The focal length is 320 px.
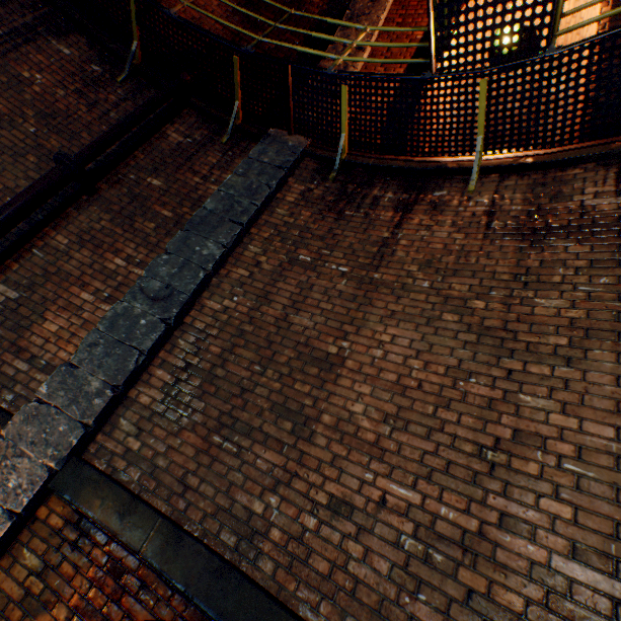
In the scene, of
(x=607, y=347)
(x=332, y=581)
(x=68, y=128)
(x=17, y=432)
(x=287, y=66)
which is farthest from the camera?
(x=68, y=128)

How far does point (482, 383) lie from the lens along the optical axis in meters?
2.58

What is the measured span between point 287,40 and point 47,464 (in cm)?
737

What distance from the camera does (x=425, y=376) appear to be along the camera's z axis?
2.78 metres

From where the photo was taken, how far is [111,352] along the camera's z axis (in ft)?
10.6

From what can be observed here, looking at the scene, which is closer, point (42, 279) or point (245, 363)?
point (245, 363)

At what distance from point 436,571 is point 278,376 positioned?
1.84 metres

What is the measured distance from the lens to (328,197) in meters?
4.52

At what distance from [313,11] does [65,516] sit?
8381 mm

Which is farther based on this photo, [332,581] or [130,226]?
[130,226]

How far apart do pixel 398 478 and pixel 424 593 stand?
63 centimetres

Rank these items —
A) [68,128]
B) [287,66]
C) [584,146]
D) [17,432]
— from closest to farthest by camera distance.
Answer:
[17,432], [584,146], [287,66], [68,128]

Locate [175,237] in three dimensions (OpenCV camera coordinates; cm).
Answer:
(-166, -90, 395)

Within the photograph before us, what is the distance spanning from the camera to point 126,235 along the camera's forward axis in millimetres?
4115

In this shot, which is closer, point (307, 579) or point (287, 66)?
point (307, 579)

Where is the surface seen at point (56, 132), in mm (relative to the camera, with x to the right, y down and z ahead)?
(-3514, -2465, 4400)

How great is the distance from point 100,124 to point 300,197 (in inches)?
123

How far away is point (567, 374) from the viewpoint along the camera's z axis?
7.76 feet

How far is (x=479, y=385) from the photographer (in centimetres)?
258

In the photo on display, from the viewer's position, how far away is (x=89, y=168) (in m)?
4.39

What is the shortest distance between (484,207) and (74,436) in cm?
476

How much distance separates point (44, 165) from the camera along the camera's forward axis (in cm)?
420

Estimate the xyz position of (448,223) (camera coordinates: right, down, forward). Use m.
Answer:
(1.59, -1.01, 3.76)
